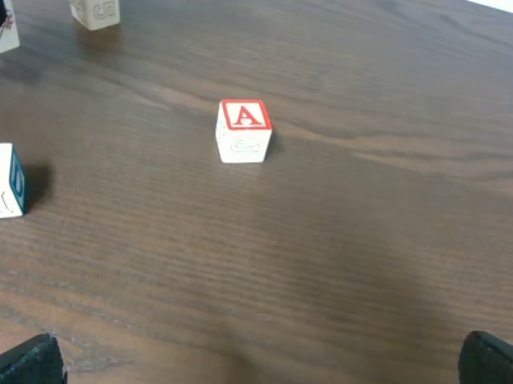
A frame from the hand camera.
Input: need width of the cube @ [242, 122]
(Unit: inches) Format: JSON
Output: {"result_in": 1.4}
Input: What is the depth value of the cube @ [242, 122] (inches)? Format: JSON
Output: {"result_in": 10.1}
